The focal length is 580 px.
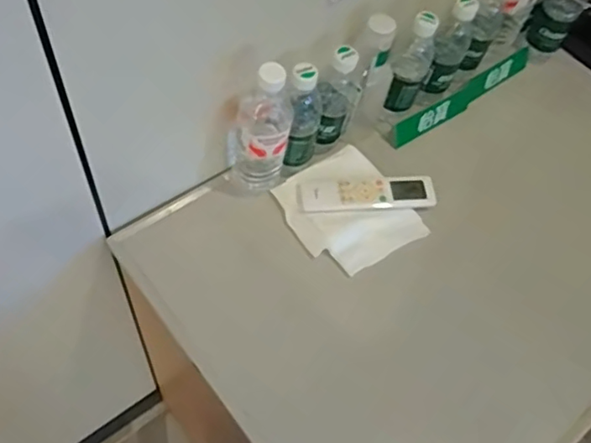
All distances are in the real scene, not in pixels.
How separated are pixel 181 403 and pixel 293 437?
0.447m

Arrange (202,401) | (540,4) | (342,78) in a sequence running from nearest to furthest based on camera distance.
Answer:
(342,78), (540,4), (202,401)

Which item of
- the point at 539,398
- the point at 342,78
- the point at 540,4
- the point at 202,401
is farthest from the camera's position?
the point at 202,401

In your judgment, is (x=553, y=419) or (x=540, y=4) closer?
(x=553, y=419)

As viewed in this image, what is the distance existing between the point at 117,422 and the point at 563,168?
104.7 cm

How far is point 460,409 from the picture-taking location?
0.891 metres

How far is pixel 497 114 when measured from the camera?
1.035m

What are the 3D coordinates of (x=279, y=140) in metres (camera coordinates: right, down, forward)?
(-0.020, -0.100, 0.718)

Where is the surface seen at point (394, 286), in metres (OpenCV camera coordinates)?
(0.172, 0.113, 1.015)

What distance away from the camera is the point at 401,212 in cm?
81.0

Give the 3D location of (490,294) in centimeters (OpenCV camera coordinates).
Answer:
(32.0, 11.9, 96.3)

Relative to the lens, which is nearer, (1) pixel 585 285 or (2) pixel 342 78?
(2) pixel 342 78

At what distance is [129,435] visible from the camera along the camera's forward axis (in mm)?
1313

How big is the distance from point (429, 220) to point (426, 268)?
0.088 m

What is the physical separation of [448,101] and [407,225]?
0.237m

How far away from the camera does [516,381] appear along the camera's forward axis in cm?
86.8

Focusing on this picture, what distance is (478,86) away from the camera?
0.949 meters

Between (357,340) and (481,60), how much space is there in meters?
0.509

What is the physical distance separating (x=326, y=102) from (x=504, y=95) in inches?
16.11

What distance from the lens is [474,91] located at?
94.8 centimetres

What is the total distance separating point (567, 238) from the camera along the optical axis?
933mm

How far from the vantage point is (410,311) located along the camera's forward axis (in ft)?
3.266

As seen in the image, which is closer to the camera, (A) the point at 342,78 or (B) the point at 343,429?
(A) the point at 342,78
